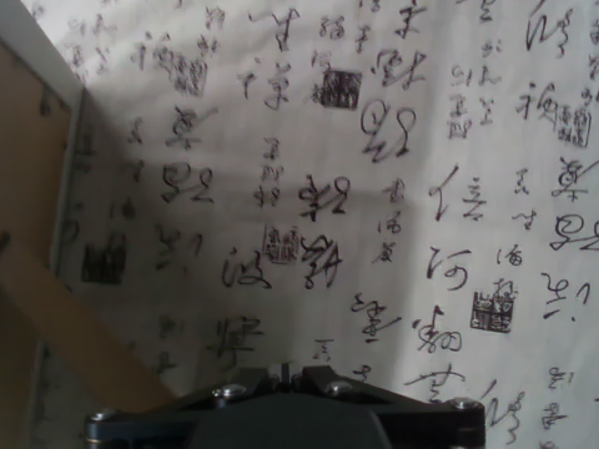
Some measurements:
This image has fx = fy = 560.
Give me the range from the camera to point column 152, row 100.
~415 millimeters
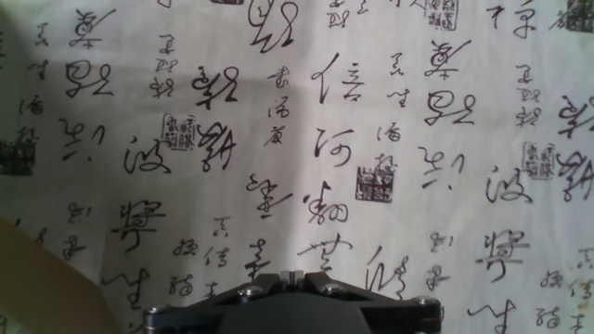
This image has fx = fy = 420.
Give me the range from the camera to point column 43, row 285.
~289 millimeters
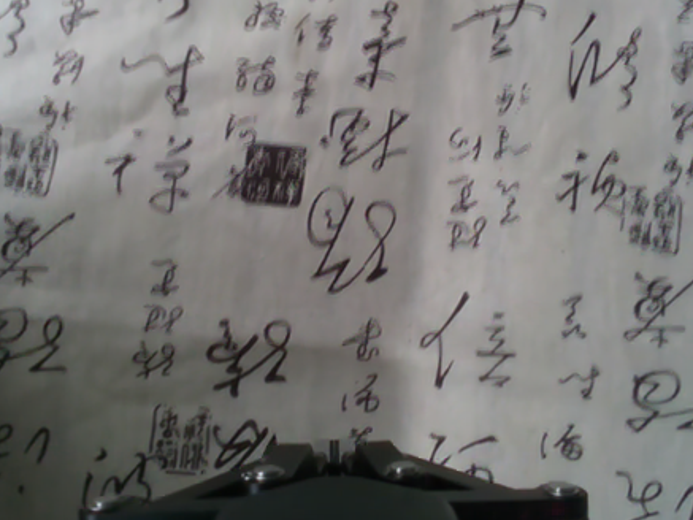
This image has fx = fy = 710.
Give me the range from the camera to point column 478, row 29.
~358 millimeters
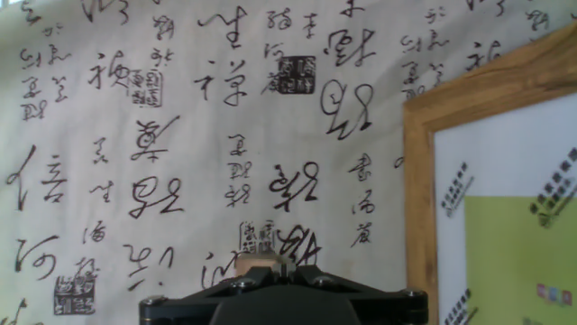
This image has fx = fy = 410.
Give me the range from the camera to point column 317, row 148.
~326 millimeters
